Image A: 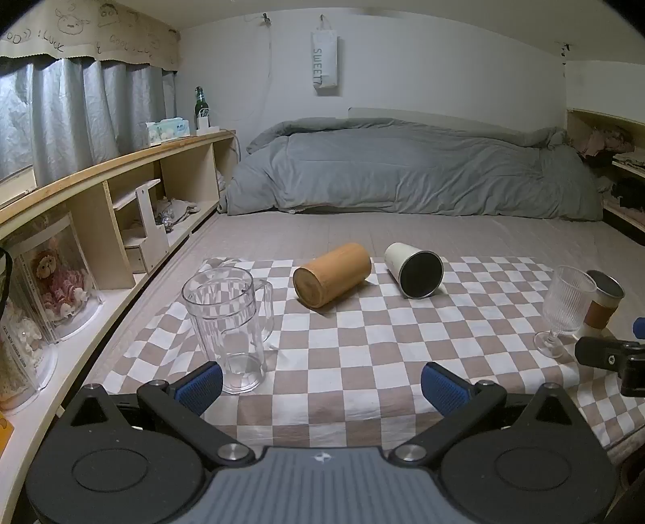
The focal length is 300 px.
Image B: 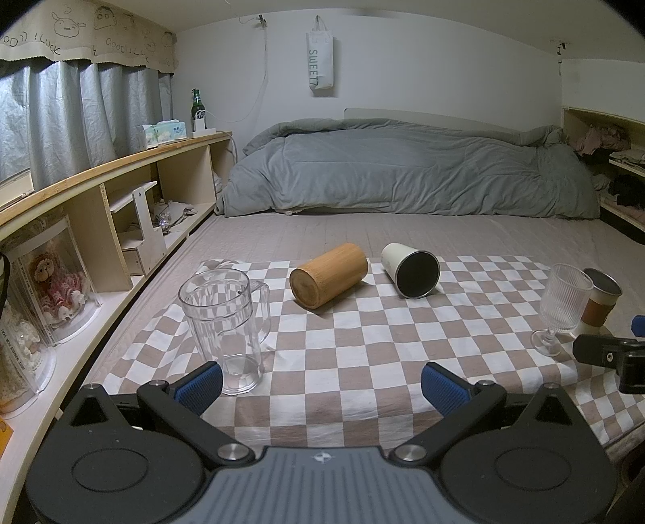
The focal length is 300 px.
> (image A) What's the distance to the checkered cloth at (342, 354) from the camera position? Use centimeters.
38.5
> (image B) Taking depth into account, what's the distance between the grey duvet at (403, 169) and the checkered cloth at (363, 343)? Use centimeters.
92.7
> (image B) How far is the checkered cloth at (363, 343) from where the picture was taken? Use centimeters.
40.4
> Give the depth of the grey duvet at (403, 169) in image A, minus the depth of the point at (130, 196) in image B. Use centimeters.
51.4
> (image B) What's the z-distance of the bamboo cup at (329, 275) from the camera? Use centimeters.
45.4
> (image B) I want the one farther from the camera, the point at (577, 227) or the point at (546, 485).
point at (577, 227)
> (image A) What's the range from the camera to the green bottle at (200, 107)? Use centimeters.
116.8
